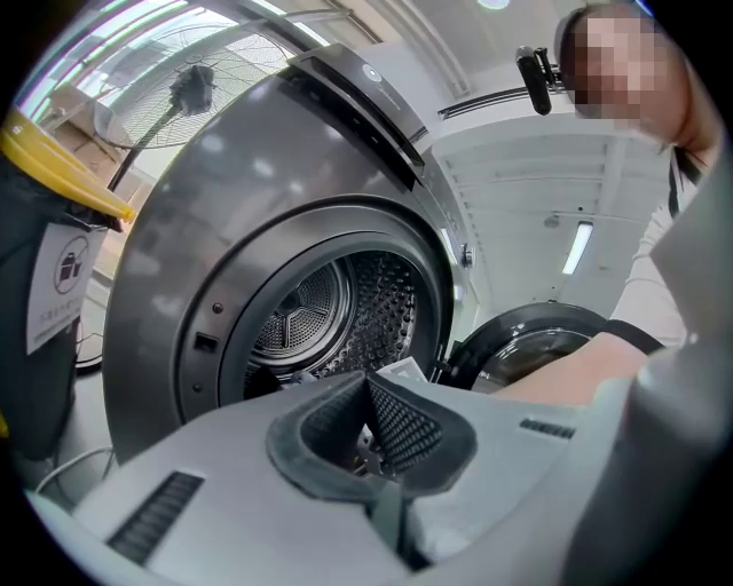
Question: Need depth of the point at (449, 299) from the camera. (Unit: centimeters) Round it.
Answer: 36 centimeters

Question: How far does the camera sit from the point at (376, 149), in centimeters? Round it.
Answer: 16 centimeters

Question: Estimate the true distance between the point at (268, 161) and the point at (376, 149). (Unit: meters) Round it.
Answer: 0.12 meters

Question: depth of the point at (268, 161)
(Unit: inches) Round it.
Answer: 4 inches

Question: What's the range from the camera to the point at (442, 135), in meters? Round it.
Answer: 1.26 meters

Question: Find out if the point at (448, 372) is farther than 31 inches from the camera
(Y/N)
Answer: N

